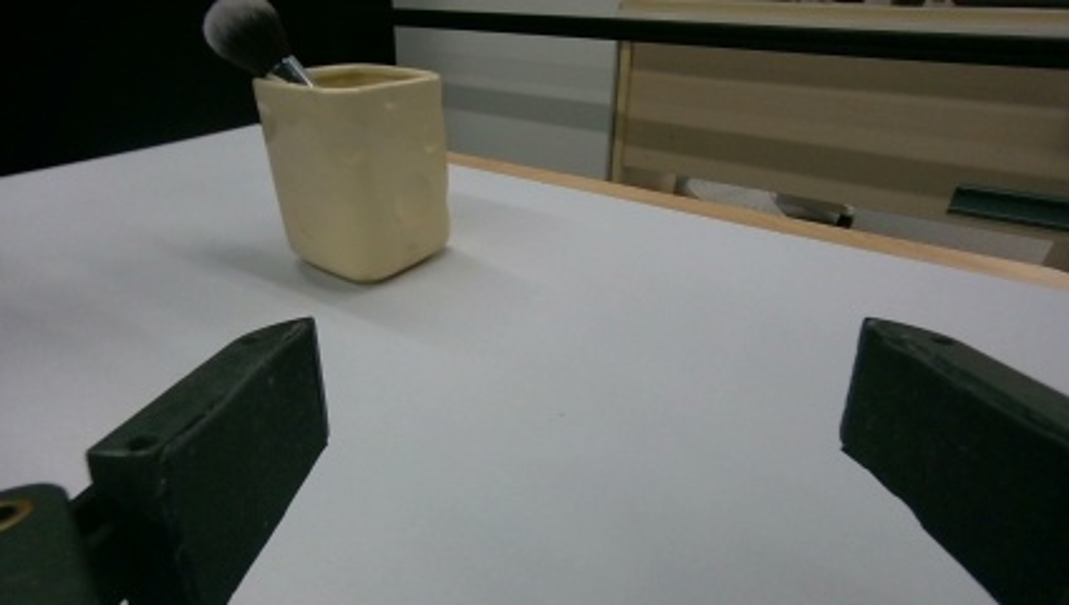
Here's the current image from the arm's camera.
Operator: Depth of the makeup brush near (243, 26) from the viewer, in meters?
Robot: 0.280 m.
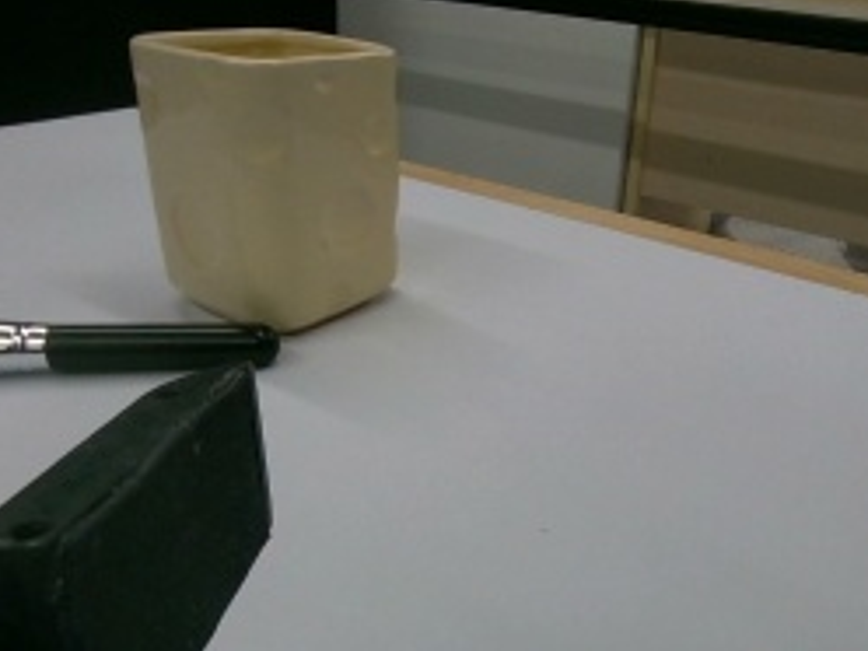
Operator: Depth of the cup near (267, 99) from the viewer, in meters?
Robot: 0.265 m.
